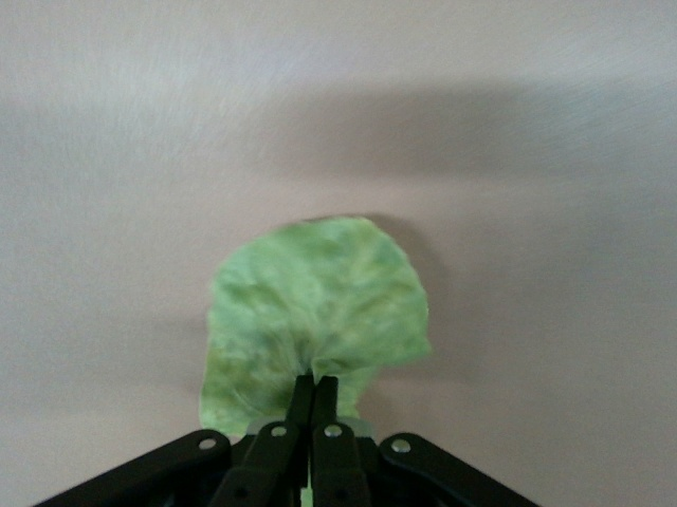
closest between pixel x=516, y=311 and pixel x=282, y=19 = Pixel x=282, y=19.
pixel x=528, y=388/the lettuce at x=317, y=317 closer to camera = The lettuce at x=317, y=317.
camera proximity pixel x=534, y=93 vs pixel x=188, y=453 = Pixel x=188, y=453.
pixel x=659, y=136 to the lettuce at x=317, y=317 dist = 15.0cm.
